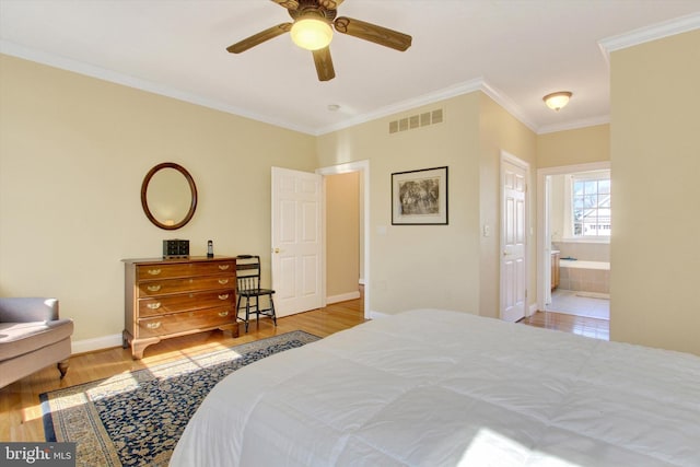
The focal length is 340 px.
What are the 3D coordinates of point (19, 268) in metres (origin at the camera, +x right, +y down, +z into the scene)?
(-2.89, 0.31, 2.98)

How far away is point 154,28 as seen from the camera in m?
2.69

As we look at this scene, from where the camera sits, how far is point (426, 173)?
4055 millimetres

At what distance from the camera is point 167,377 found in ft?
9.02

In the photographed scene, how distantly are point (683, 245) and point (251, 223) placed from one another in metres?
4.34

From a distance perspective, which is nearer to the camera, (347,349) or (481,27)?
(347,349)

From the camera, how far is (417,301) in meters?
4.13

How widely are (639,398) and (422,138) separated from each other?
11.3ft

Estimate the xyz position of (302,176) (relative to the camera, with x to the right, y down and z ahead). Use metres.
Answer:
(-0.70, -0.83, 5.01)

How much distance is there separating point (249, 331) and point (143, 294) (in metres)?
1.30

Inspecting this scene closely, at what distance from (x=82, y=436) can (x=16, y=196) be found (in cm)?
227

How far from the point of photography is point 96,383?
2.65 m

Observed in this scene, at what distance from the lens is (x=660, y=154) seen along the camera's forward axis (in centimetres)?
262

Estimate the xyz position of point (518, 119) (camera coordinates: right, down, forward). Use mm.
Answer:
(2242, -1509, 4527)

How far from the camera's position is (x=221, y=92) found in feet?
12.9

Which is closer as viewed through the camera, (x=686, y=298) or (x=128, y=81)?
(x=686, y=298)

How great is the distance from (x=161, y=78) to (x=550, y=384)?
4.18 m

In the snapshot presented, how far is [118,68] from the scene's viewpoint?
3.35 meters

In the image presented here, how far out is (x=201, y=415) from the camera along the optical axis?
3.96ft

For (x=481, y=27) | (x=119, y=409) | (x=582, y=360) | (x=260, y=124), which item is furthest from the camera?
(x=260, y=124)

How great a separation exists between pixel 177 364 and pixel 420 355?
99.3 inches

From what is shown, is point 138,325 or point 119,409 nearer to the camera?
point 119,409

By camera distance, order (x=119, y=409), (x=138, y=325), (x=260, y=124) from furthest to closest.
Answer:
(x=260, y=124) > (x=138, y=325) > (x=119, y=409)
